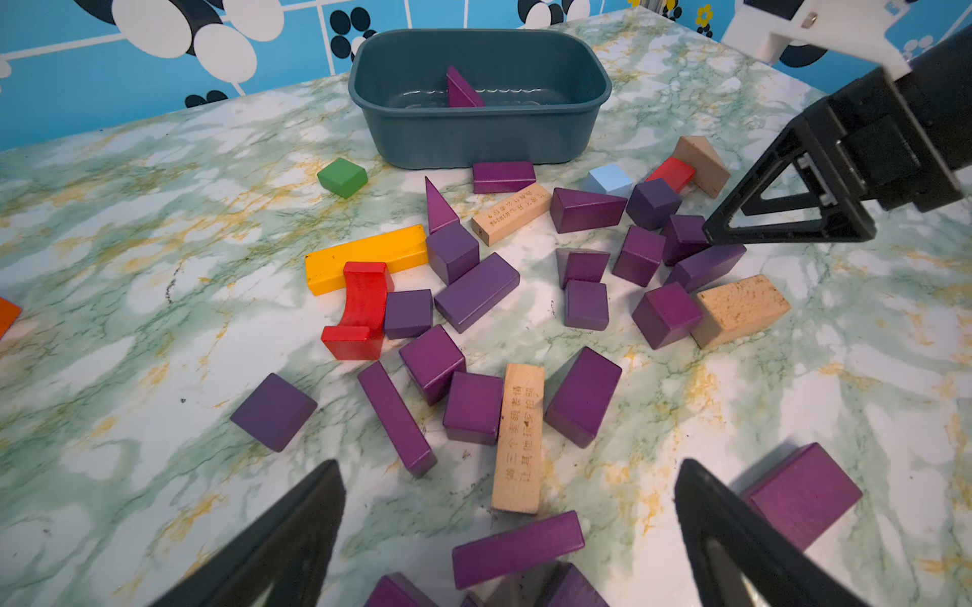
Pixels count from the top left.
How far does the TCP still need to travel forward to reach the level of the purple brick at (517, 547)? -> Roughly 25 millimeters
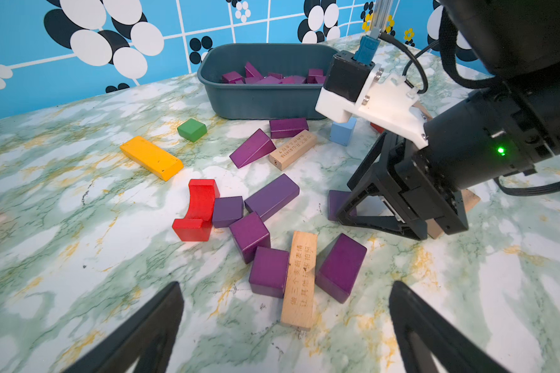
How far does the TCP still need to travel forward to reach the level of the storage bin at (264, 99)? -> Roughly 275 millimeters
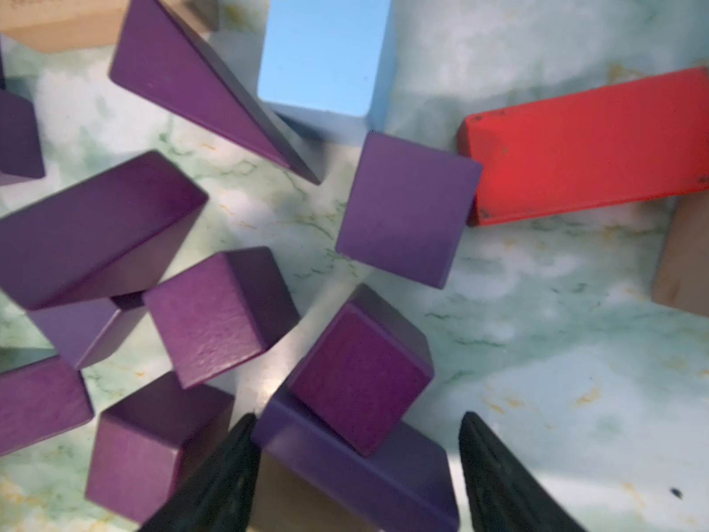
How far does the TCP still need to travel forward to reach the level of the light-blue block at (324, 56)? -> Roughly 27 millimeters
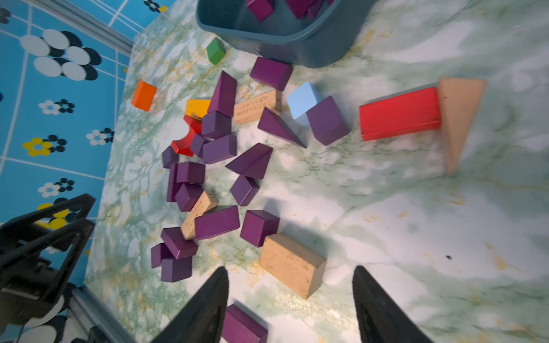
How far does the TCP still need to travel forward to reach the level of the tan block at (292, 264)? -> Roughly 57 millimeters
